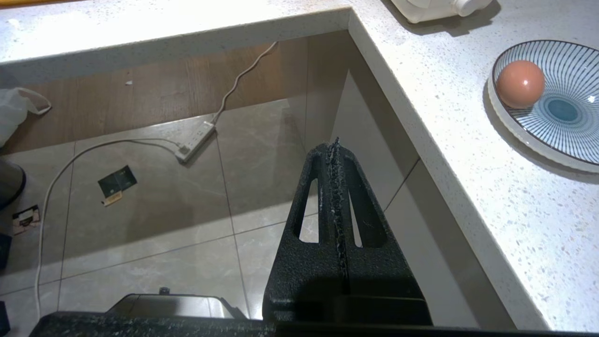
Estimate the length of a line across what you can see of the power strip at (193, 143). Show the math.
Physical span ≈ 22.0 cm
Edges: (178, 160), (211, 123)
Apparent span = √((211 − 178)² + (160 − 123)²) = 50 px
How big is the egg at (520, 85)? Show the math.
Physical span ≈ 5.2 cm
Edges: (520, 60), (520, 108)
Apparent span = 108 − 60 = 48 px
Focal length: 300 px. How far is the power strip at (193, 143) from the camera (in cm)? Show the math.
Distance = focal length × physical span ÷ apparent span = 300 × 22.0 ÷ 50 = 132.0 cm
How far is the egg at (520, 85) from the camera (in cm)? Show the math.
Distance = focal length × physical span ÷ apparent span = 300 × 5.2 ÷ 48 = 32.5 cm
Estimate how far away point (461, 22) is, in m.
0.43
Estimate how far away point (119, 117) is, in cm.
137.1
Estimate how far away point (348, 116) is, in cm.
62.7
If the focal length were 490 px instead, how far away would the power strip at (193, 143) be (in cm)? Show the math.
Distance = focal length × physical span ÷ apparent span = 490 × 22.0 ÷ 50 = 215.6 cm
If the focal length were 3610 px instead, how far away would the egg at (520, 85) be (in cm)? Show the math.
Distance = focal length × physical span ÷ apparent span = 3610 × 5.2 ÷ 48 = 391.1 cm
